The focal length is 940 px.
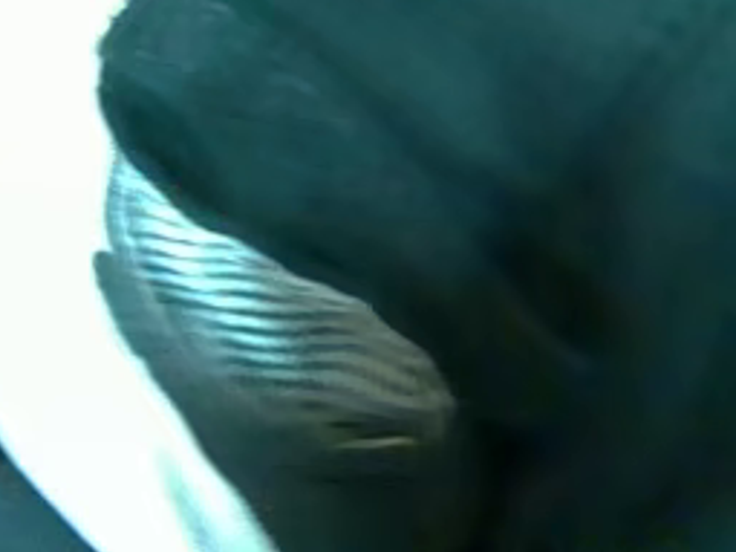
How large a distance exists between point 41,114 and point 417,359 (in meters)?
0.06

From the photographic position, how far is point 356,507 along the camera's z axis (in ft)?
0.39

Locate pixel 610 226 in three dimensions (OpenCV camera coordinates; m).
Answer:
(0.033, -0.007, 0.122)

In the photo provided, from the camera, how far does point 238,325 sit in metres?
0.12

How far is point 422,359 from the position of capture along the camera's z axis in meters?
0.12

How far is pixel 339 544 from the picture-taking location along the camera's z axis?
116mm

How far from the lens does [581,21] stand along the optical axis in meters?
0.12

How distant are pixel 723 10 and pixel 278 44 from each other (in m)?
0.06

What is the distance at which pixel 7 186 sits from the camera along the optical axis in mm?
132

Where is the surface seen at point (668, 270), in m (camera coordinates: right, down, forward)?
(0.040, -0.001, 0.121)

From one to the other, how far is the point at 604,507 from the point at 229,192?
63 millimetres

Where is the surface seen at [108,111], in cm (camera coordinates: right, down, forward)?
(-3.4, -2.2, 13.1)

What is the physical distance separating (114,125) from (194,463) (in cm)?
4.6

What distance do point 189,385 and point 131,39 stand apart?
0.05m

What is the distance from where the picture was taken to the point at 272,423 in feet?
0.40

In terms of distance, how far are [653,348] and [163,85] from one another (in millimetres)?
74

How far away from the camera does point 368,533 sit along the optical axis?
117mm

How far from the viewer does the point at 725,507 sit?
0.385 ft
